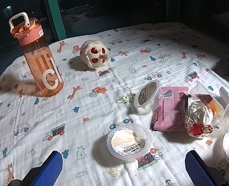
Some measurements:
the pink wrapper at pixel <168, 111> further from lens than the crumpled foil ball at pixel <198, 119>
Yep
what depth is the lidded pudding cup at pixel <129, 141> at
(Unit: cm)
24.0 cm.
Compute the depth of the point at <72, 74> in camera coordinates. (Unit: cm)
The point at <72, 74> sits about 46.6 cm away.
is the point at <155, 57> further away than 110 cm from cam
Nope
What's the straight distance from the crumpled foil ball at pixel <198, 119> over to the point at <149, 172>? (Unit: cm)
My estimate is 11.6 cm.
